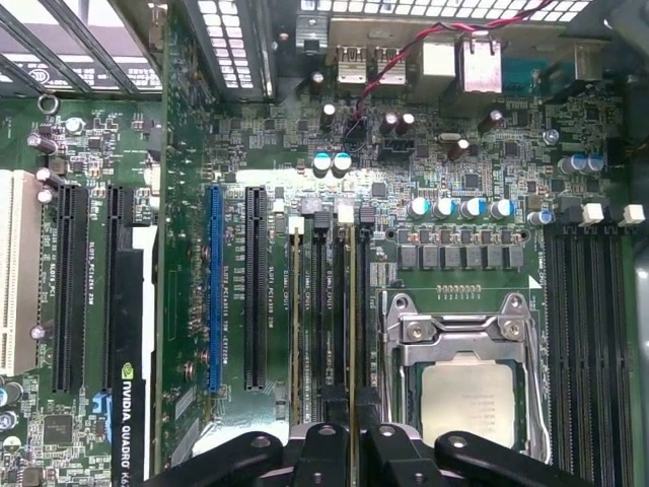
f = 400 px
In this picture, how far from the camera is the spot at x=596, y=436? No need to be exact. Tell me briefly.
About 19 centimeters.
the depth at the processor socket at x=464, y=391? No need to be exact. Tell me briefly.
It's roughly 18 centimeters from the lens.
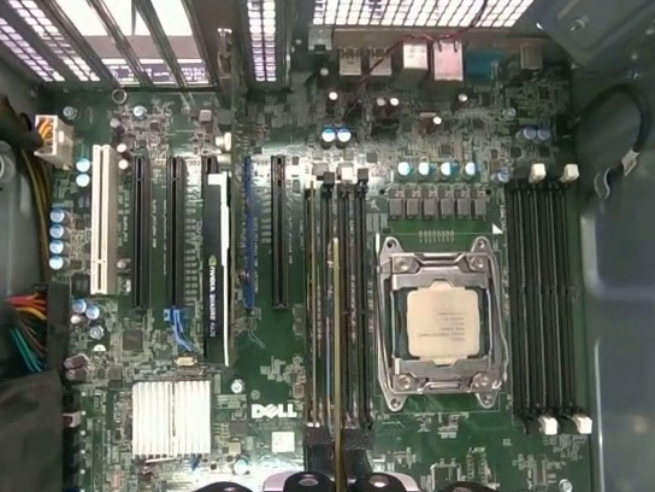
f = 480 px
In this picture, how far from the camera is the processor socket at x=441, y=320? No need to be exact. Tell me briefly.
About 28 centimeters.
the depth at the motherboard at x=283, y=381? No need to be exact. Tell me briefly.
It's roughly 28 centimeters from the lens.
